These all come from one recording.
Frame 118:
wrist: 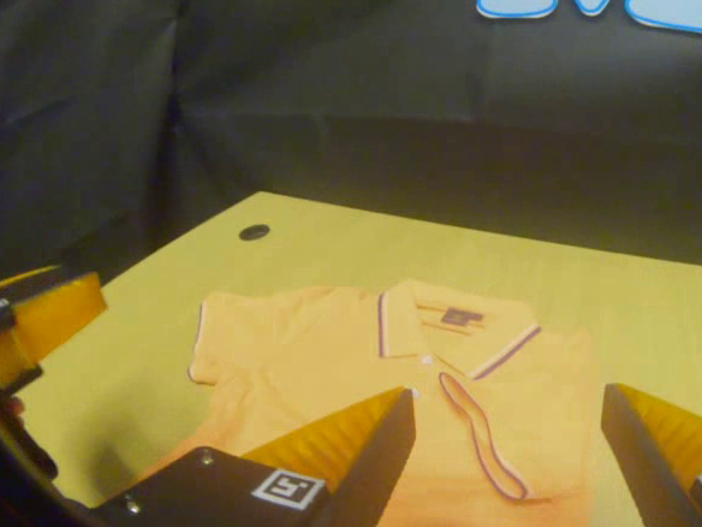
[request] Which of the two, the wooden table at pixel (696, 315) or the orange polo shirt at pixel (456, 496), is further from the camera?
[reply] The wooden table, by depth.
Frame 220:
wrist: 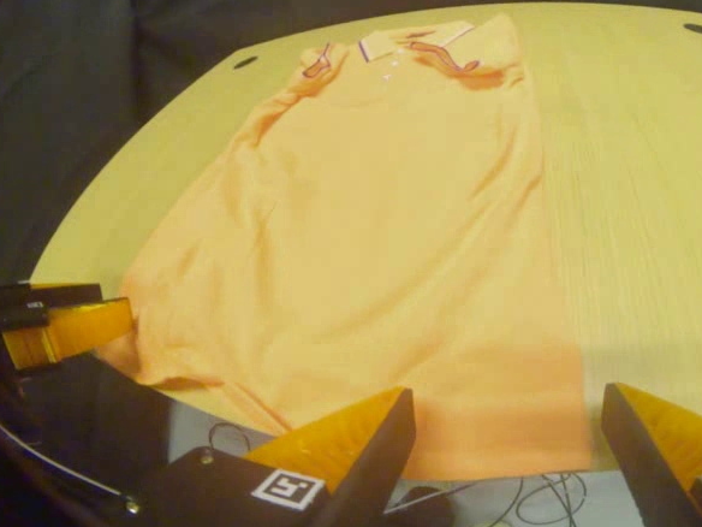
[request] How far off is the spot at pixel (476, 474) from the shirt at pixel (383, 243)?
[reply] Estimated: 0.156 m.
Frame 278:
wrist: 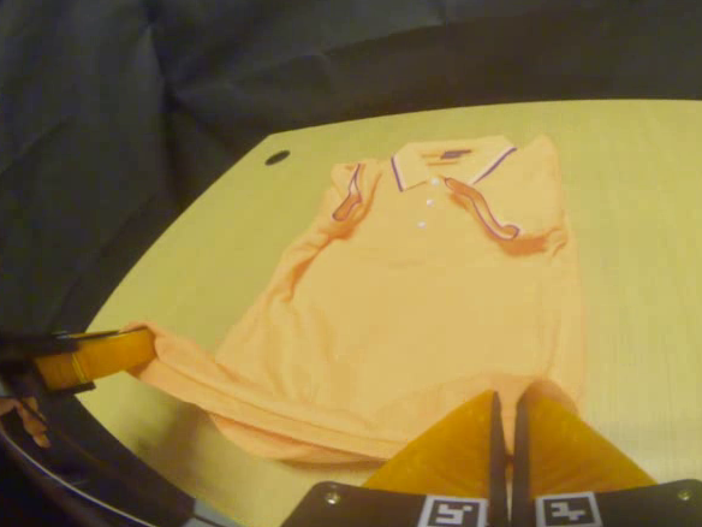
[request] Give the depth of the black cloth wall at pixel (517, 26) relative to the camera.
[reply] The camera is 0.502 m from the black cloth wall at pixel (517, 26).
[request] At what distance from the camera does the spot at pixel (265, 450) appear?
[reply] 0.239 m, roughly.
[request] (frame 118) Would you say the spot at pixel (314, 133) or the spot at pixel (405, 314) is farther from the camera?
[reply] Farther: the spot at pixel (314, 133)
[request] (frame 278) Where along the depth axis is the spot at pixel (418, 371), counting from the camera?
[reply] 0.276 m or so.
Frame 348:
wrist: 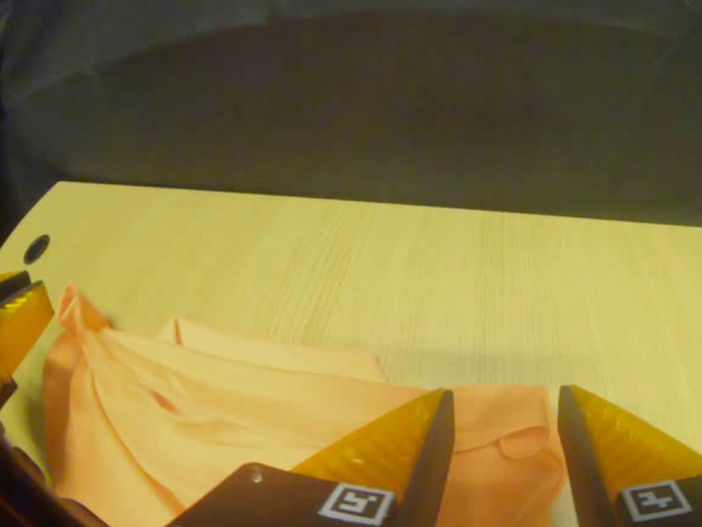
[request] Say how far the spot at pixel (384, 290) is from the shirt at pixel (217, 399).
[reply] It comes to 0.146 m.
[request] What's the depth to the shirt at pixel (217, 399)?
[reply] Looks like 0.217 m.
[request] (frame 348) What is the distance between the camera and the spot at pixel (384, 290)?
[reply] The camera is 0.271 m from the spot at pixel (384, 290).
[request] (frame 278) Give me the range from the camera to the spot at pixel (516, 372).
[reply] It's about 0.242 m away.
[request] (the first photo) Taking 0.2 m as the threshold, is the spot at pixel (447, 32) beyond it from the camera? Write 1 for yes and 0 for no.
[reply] 1
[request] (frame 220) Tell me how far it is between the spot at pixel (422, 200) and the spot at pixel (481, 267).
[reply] Somewhere around 0.074 m.
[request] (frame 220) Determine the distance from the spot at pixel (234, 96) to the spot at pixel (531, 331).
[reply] Approximately 0.545 m.
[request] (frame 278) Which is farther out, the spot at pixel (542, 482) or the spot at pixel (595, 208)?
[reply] The spot at pixel (595, 208) sits farther back.
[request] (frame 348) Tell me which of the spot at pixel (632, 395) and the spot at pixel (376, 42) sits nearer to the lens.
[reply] the spot at pixel (632, 395)
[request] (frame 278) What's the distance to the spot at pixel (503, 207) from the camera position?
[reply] 0.356 m, roughly.
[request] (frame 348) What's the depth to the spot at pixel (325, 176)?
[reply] Estimated at 0.345 m.
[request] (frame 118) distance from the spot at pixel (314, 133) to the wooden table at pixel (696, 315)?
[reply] 0.655 m or so.
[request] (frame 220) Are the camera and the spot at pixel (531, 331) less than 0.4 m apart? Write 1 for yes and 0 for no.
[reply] 1
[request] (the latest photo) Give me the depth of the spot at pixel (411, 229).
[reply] 0.315 m, roughly.
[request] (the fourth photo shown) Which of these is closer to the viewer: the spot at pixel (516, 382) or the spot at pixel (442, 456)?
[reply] The spot at pixel (442, 456) is closer.
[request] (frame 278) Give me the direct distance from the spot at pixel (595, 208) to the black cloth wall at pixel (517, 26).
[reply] About 0.444 m apart.
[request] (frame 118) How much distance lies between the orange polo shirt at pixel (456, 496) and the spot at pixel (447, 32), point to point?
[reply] About 0.604 m, straight-line.
